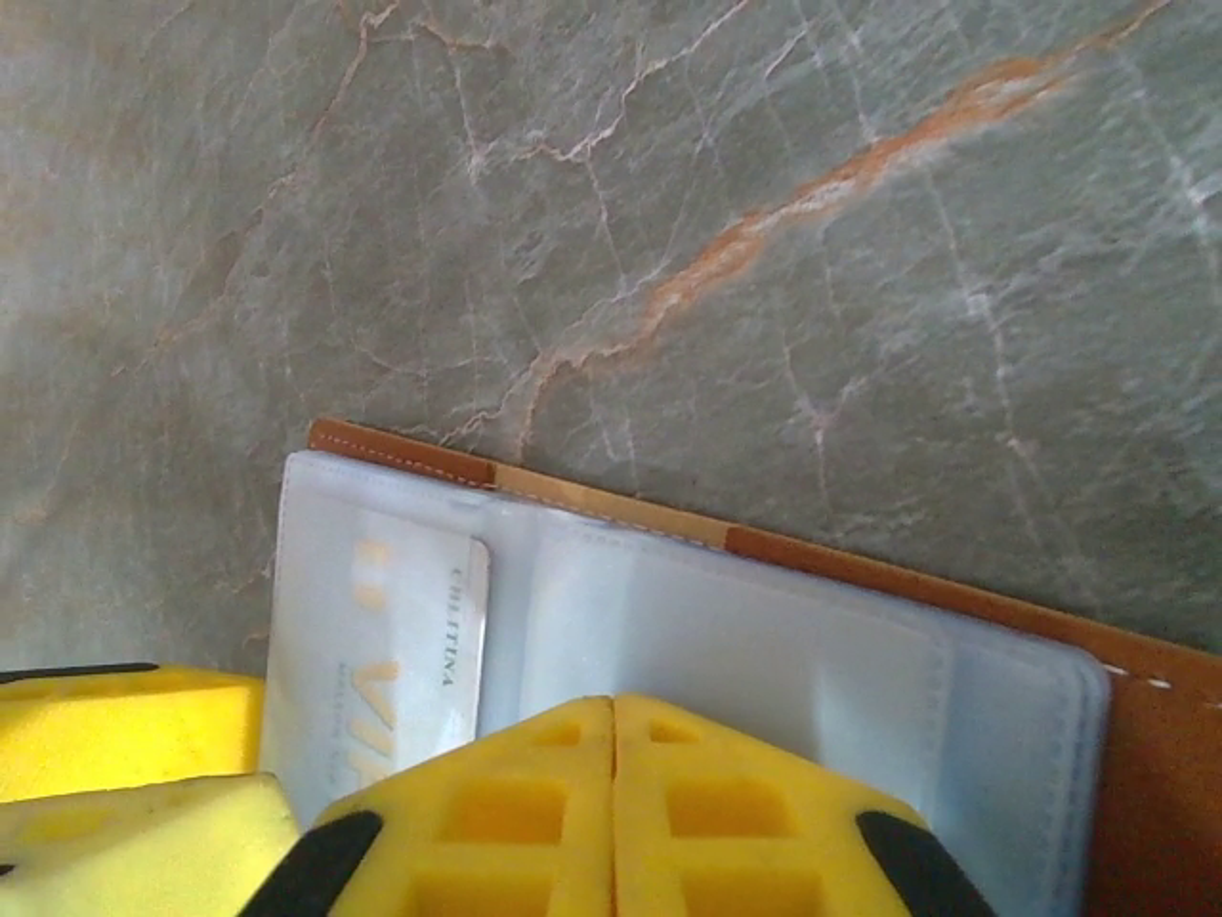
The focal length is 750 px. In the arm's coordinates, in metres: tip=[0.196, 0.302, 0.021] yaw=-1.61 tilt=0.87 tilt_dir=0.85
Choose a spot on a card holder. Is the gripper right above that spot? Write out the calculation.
Card holder: at (969, 717)
Going straight down, the gripper lands at: (663, 718)
Gap right in the picture ≈ 0.041 m
Gap up in the picture ≈ 0.010 m
Picture right, in the arm's axes = (cos(yaw), sin(yaw)) = (cos(-1.61), sin(-1.61)) = (-0.039, -0.999)
Picture up, in the arm's axes = (-sin(yaw), cos(yaw)) = (0.999, -0.039)
Move = gap right · picture right + gap up · picture up = 0.041 · (-0.039, -0.999) + 0.010 · (0.999, -0.039) = (0.008, -0.041) m
Target = tip + move = (0.196, 0.302) + (0.008, -0.041) = (0.204, 0.261) m
Length of the move = √(0.008² + (-0.041)²) = 0.042 m
Lined up (within 0.02 m)? 0.042 ≥ 0.02, so no
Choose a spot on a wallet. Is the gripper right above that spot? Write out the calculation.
Wallet: at (825, 650)
Going straight down, the gripper lands at: (663, 718)
Gap right in the picture ≈ 0.026 m
Gap up in the picture ≈ 0.014 m
Picture right, in the arm's axes = (cos(yaw), sin(yaw)) = (cos(-1.61), sin(-1.61)) = (-0.039, -0.999)
Picture up, in the arm's axes = (-sin(yaw), cos(yaw)) = (0.999, -0.039)
Move = gap right · picture right + gap up · picture up = 0.026 · (-0.039, -0.999) + 0.014 · (0.999, -0.039) = (0.013, -0.027) m
Target = tip + move = (0.196, 0.302) + (0.013, -0.027) = (0.209, 0.275) m
Length of the move = √(0.013² + (-0.027)²) = 0.030 m
Lined up (within 0.02 m)? 0.030 ≥ 0.02, so no
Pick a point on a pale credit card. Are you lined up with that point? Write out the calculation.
Pale credit card: at (379, 606)
Going straight down, the gripper lands at: (663, 718)
Gap right in the picture ≈ -0.047 m
Gap up in the picture ≈ 0.012 m
Picture right, in the arm's axes = (cos(yaw), sin(yaw)) = (cos(-1.61), sin(-1.61)) = (-0.039, -0.999)
Picture up, in the arm's axes = (-sin(yaw), cos(yaw)) = (0.999, -0.039)
Move = gap right · picture right + gap up · picture up = -0.047 · (-0.039, -0.999) + 0.012 · (0.999, -0.039) = (0.014, 0.046) m
Target = tip + move = (0.196, 0.302) + (0.014, 0.046) = (0.210, 0.348) m
Length of the move = √(0.014² + 0.046²) = 0.048 m
Lined up (within 0.02 m)? 0.048 ≥ 0.02, so no
